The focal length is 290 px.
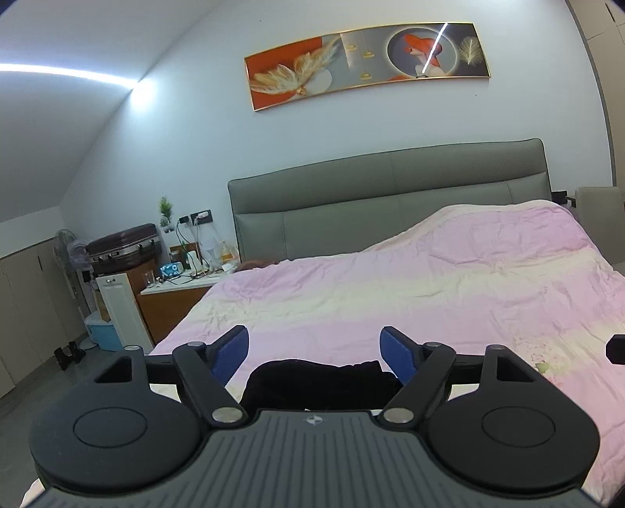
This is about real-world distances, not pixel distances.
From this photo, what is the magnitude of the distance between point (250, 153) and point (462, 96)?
1.33 meters

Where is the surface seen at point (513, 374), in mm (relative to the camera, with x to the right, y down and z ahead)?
(66, 37, 74)

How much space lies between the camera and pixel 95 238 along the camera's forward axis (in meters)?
2.16

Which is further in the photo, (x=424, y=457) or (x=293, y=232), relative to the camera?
(x=293, y=232)

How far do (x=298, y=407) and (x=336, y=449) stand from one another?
445 millimetres

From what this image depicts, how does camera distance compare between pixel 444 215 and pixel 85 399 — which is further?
pixel 444 215

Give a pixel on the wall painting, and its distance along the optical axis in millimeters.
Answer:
(367, 63), 1374 millimeters

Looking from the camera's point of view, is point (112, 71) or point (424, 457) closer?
point (424, 457)

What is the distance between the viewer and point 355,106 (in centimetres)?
148.7

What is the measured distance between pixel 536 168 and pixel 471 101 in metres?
0.54

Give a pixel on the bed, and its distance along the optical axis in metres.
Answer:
[351,289], 0.989 metres

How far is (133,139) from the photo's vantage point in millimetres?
1827

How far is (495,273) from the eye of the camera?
0.87 meters

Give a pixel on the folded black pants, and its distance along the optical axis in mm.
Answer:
(320, 379), 488 mm

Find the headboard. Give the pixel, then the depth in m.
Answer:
[390,187], 1.444 m

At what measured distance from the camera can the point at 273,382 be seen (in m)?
0.49

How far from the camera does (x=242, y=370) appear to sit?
25.87 inches

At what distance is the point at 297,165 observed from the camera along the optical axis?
5.444 feet

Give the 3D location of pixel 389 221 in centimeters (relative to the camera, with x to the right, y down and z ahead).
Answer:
(37.9, -19.6, 142.2)

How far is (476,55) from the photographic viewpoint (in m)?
1.20

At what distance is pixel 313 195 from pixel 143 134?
1.46 meters
